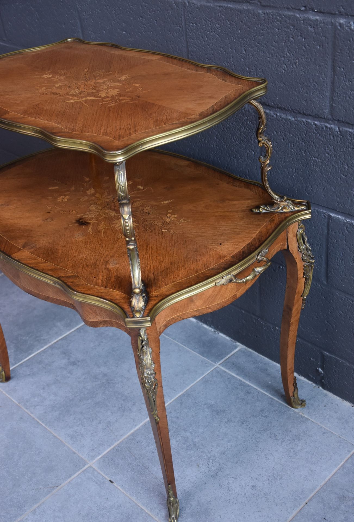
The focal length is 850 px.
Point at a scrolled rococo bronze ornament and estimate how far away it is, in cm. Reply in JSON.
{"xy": [130, 241], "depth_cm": 145.9}
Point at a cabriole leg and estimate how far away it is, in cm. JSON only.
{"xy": [294, 305], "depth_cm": 178.1}
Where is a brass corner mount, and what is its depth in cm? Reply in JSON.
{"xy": [266, 167], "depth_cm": 165.3}
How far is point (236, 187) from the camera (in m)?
1.75
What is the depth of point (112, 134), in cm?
143.1
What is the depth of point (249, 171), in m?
1.89
